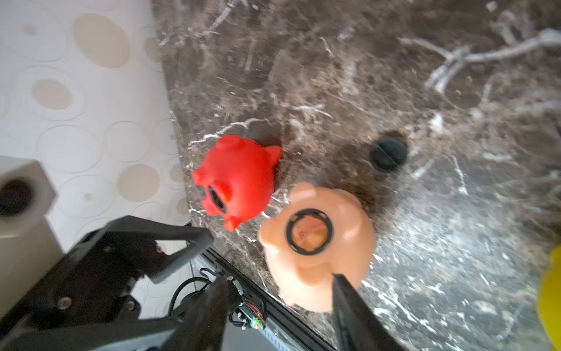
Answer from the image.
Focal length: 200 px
From this vantage point, how far off is the red plastic piggy bank near (234, 173)? Use a full sentence.
Seen from the camera, the red plastic piggy bank near (234, 173) lies at a depth of 24.6 cm.
left or right of the gripper, the red plastic piggy bank near (234, 173)? Use a full sentence.
Relative to the end effector, the red plastic piggy bank near (234, 173) falls on the left.
